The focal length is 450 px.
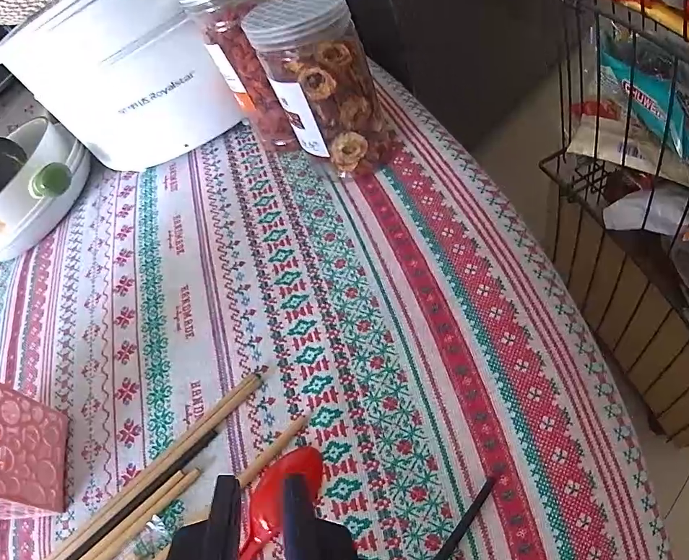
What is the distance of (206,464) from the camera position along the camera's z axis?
200 millimetres

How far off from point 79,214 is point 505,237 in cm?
35.9

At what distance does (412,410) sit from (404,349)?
0.101 ft

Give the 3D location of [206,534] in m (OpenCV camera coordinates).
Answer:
(-0.028, 0.054, 0.080)

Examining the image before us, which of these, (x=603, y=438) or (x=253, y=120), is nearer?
(x=603, y=438)

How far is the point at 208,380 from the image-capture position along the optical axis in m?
0.228

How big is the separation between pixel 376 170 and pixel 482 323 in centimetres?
13.1

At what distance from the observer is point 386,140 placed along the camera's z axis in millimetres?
284

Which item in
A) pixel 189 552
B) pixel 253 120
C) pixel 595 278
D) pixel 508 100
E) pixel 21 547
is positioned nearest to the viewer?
pixel 189 552

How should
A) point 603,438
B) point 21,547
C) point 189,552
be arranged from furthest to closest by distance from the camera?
1. point 21,547
2. point 603,438
3. point 189,552

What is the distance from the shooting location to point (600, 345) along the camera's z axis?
0.454 meters

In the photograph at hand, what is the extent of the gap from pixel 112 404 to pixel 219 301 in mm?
92

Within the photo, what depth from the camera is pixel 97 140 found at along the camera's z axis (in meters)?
0.322

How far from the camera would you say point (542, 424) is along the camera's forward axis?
0.554ft

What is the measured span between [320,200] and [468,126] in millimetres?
463

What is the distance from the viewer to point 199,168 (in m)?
0.340

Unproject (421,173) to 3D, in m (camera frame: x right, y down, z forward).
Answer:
(0.050, -0.068, 0.276)

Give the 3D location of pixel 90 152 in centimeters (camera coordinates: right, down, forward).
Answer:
(-24.4, -14.1, 38.5)

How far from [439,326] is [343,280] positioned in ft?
0.197

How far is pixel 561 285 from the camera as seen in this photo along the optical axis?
0.220 metres

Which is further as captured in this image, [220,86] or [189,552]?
[220,86]

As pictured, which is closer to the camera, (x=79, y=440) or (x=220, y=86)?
(x=79, y=440)

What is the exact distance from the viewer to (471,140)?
672 millimetres
